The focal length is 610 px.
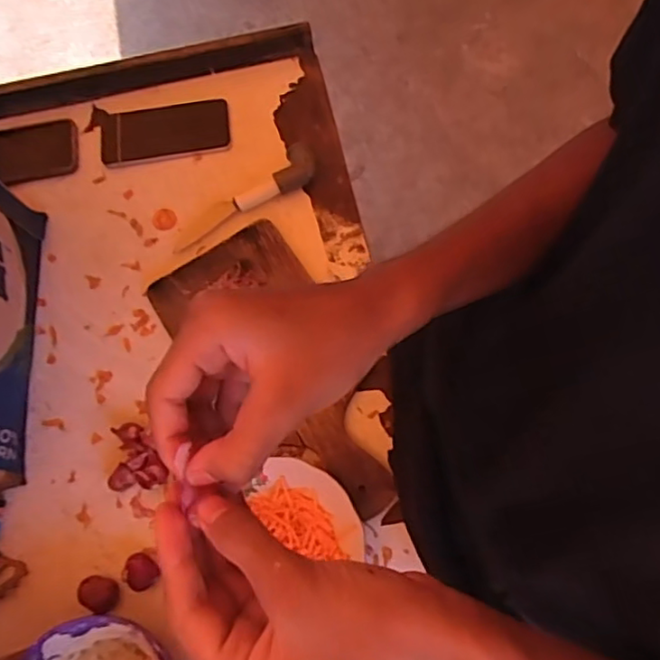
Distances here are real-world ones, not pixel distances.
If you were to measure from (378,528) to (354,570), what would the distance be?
15.42 inches

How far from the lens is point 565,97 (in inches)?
64.33

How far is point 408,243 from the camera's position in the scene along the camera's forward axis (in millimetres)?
1491

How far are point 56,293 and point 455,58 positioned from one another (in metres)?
1.366

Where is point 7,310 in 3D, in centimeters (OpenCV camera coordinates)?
(-33.4, -2.2, 64.8)

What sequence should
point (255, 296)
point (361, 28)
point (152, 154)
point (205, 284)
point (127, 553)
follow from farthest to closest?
point (361, 28)
point (152, 154)
point (205, 284)
point (127, 553)
point (255, 296)

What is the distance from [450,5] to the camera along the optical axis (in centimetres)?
171.2

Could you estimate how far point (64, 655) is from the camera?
582 mm

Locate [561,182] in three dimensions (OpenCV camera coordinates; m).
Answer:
(0.135, -0.086, 0.346)

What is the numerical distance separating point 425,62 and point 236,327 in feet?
5.331

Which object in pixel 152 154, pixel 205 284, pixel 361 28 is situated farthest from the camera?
pixel 361 28

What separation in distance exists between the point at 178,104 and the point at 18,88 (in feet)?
0.680

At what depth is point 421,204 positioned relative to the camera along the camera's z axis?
152.9 centimetres

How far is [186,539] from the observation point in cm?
26.7

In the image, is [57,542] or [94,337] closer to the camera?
[57,542]

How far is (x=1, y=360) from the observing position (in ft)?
2.048

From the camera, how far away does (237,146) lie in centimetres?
75.8

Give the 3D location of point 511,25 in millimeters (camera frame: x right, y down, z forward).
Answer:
(526, -882, 1707)

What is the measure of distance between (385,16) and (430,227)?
0.667 metres

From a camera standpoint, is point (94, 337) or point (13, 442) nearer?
point (13, 442)

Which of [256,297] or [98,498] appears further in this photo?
[98,498]

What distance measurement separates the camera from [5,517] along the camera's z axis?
65.0cm

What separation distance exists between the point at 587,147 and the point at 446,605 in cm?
26.9
